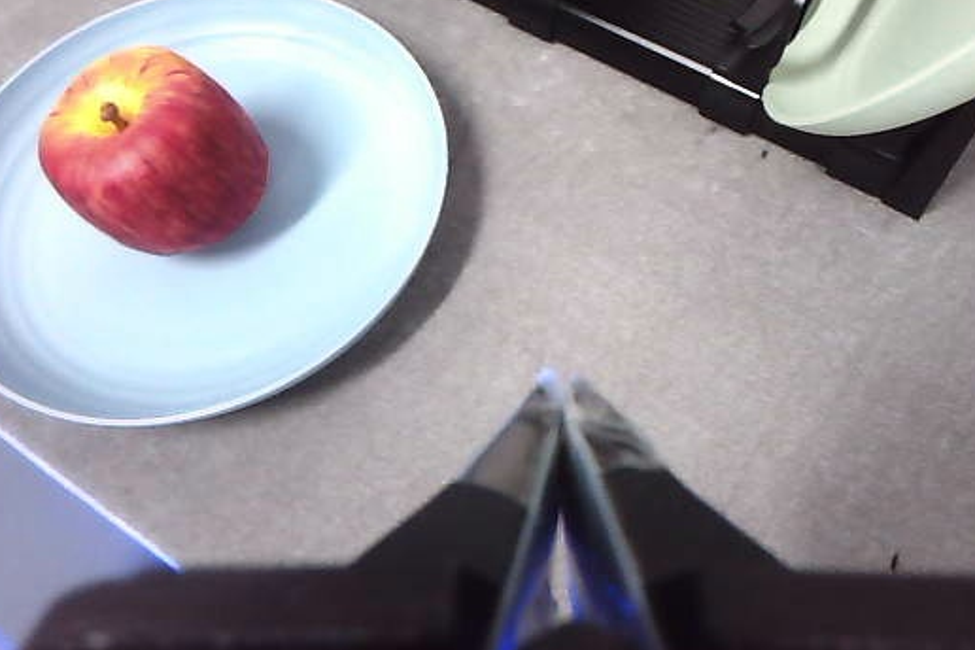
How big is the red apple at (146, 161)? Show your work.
Physical size ≈ 6.6 cm
Edges: (86, 222), (221, 88)
Apparent size = √((221 - 86)² + (222 - 88)²) = 190 px
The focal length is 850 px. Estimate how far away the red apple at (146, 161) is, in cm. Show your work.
Depth = focal length · physical size / apparent size = 850 · 6.6 / 190 = 29.5 cm
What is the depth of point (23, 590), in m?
0.285
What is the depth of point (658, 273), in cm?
33.6
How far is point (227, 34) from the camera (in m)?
0.384
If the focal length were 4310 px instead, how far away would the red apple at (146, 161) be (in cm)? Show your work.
Depth = focal length · physical size / apparent size = 4310 · 6.6 / 190 = 149.7 cm
